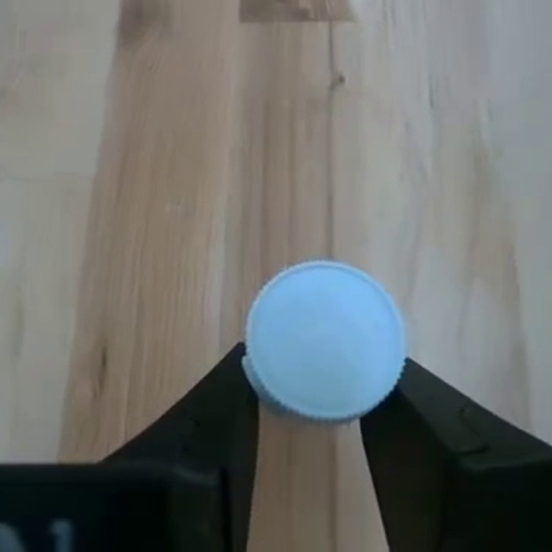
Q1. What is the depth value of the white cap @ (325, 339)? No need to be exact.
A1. 8 centimeters

